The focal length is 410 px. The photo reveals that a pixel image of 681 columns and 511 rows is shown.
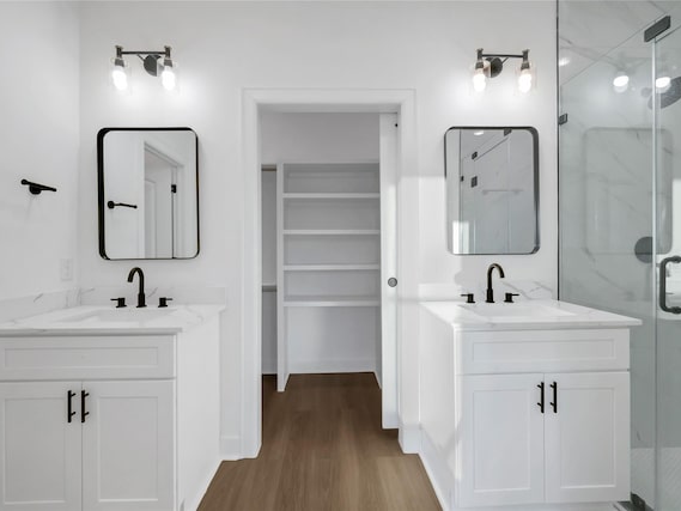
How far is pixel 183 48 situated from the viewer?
7.59ft

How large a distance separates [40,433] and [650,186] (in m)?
2.73

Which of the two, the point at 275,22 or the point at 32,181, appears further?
the point at 275,22

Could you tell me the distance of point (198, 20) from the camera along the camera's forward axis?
7.59 feet

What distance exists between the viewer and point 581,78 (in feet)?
7.18

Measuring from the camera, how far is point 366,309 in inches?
150

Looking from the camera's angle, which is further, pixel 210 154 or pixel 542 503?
pixel 210 154

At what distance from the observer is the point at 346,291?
12.4 feet

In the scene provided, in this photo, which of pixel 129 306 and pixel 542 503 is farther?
pixel 129 306

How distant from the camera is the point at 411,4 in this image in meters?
2.35

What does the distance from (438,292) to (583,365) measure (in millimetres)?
828

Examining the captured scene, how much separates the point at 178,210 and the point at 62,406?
1.12 meters

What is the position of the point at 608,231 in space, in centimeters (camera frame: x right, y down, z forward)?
(134, -12, 202)

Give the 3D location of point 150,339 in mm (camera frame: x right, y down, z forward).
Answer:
(-758, 333, 1611)

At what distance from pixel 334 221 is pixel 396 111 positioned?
1.43 meters

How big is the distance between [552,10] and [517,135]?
774mm

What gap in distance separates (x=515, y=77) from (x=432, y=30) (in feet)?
1.82

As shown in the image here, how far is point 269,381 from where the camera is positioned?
3.67 metres

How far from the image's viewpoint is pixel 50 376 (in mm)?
1597

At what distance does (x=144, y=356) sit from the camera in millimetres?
1610

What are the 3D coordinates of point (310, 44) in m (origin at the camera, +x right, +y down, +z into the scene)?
(-0.17, -1.21, 2.33)
